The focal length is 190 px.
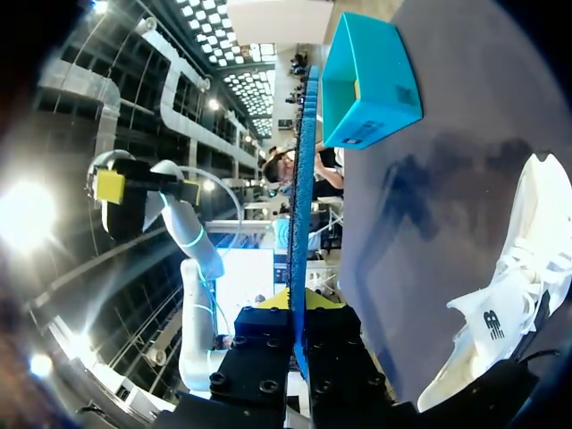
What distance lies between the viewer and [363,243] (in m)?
0.644

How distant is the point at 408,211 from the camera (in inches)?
14.30

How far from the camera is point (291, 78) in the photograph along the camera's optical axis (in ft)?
19.342

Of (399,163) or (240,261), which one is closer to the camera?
(399,163)

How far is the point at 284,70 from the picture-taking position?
18.475 feet

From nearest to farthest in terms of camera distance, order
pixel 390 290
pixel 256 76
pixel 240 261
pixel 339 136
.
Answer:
pixel 390 290 < pixel 339 136 < pixel 240 261 < pixel 256 76

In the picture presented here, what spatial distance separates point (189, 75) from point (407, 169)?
7383mm

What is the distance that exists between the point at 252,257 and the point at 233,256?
0.212 m

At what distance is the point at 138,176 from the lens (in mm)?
172

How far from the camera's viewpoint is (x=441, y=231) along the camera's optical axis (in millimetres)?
259

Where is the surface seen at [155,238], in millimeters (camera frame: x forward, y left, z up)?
(4441, 4265, -554)

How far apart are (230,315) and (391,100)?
2.177 metres

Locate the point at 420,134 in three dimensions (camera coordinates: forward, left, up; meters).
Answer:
(0.292, -0.245, 0.171)

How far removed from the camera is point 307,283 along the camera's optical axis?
4263mm

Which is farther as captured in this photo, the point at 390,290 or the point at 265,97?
the point at 265,97

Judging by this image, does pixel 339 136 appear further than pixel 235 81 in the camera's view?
No

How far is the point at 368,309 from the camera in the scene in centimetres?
55.2

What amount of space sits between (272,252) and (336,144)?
60.73 inches

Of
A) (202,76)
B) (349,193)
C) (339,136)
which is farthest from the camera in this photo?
(202,76)

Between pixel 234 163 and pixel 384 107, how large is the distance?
8.242 metres

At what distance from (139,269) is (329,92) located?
524.9 cm

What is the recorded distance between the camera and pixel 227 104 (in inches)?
266.50

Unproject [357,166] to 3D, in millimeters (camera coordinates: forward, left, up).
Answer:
(670, -226, 201)
